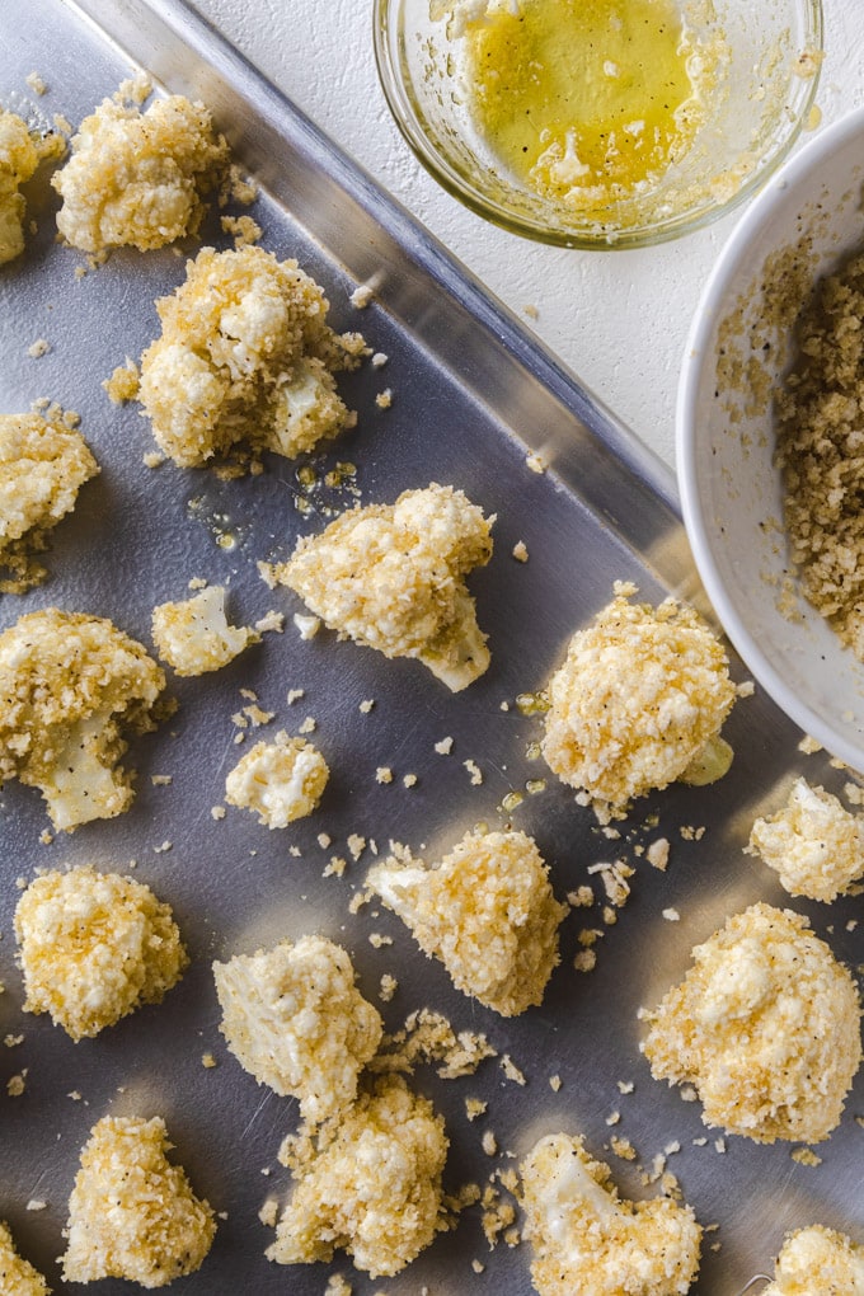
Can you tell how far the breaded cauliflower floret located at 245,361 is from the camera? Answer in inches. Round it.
15 in, roughly.
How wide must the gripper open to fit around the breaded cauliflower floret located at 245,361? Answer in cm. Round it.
Somewhere near 5 cm.
